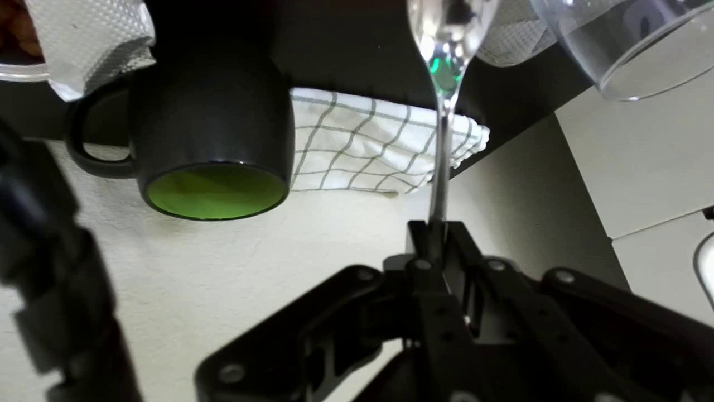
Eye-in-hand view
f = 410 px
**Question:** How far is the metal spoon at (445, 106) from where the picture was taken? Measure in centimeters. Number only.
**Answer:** 15.4

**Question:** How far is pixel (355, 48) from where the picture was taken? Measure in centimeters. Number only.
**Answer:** 31.2

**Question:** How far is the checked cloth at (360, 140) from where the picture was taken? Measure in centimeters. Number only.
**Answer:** 41.0

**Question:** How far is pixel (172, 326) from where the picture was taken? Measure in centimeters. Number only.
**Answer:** 35.3

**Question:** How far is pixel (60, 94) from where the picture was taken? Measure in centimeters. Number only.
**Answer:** 20.2

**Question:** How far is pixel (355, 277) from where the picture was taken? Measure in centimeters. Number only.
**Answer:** 11.8

